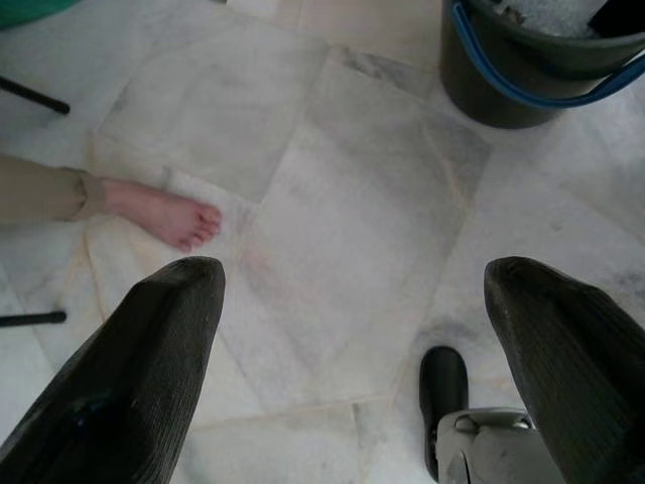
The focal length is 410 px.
Question: Where along the depth axis is the point at [642, 152], counting from the camera, in inches? Round it. Say it as you would aloud.
Answer: twenty-three inches

Question: What is the direct line distance between the point at [163, 462] and the point at [284, 110], in inches? Round it. Say it as you would aloud.
Answer: twenty-six inches

Question: What's the depth of the point at [434, 123] in this frame, in inches? Round it. Say it as you would aloud.
Answer: twenty-five inches

Question: How far does the camera sit from the point at [163, 462], in inches? Round it. Say it as you would aloud.
Answer: three inches

Question: How far is the point at [296, 249] from where the picture was taken, in inches? Round it. Say it as you would aloud.
Answer: twenty-six inches

Question: I need to know which is nearer the camera, the point at [515, 332] or the point at [217, 76].
Answer: the point at [515, 332]

Question: how far apart the point at [515, 332] and the point at [217, 76]
(in inches) Round it. Say it as you would aloud.
Answer: twenty-nine inches

Question: How much distance lies between the point at [434, 123] and the point at [296, 249], point to point, in inches? Round it. Say it as you would aloud.
Answer: twelve inches

